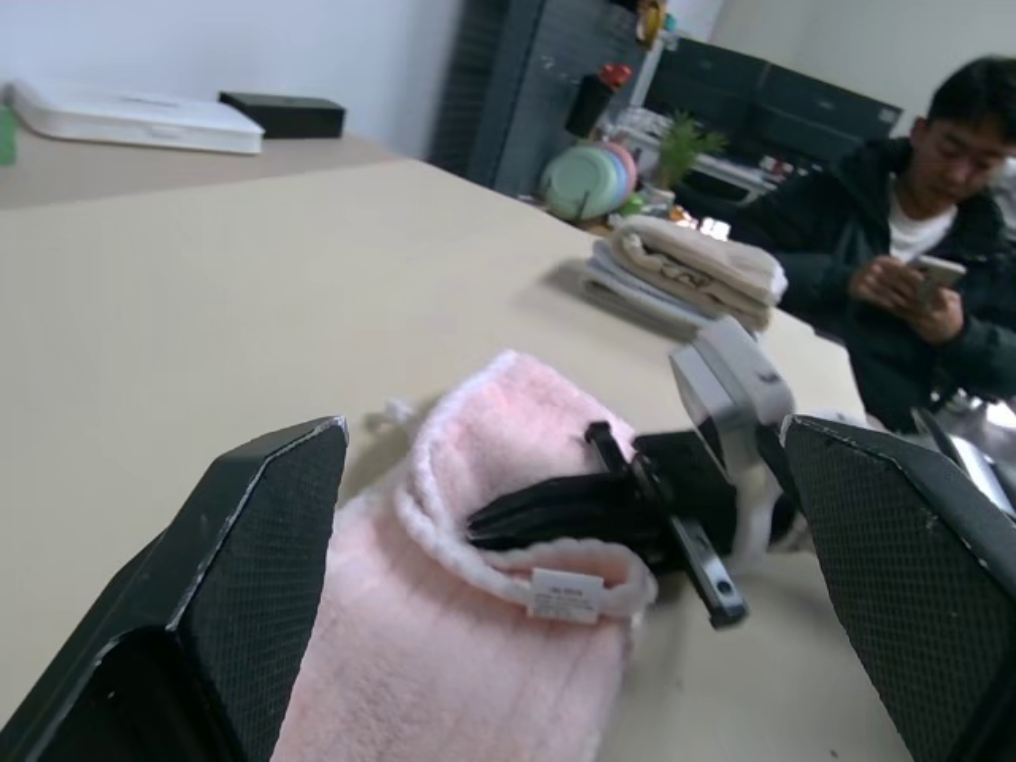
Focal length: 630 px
I need the length of the tiny white tag near x=565, y=596. Use meters. around 0.027 meters
What gripper opening do I need for the tiny white tag near x=565, y=596 (meters)? around 0.017 meters
Give me the direct distance from the tiny white tag near x=565, y=596 to the towel near x=429, y=665. Use meters. around 0.056 meters
